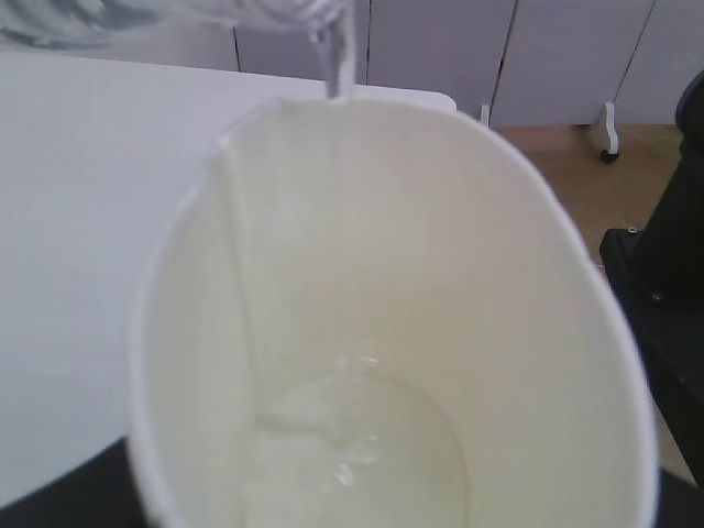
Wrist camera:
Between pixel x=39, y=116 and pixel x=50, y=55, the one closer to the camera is pixel x=39, y=116.
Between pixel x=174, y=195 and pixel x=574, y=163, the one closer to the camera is pixel x=174, y=195.
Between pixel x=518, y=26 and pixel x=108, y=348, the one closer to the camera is pixel x=108, y=348.
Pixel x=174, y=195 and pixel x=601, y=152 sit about 168.1 centimetres from each other.
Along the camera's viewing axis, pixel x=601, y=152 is 183.1 centimetres out.
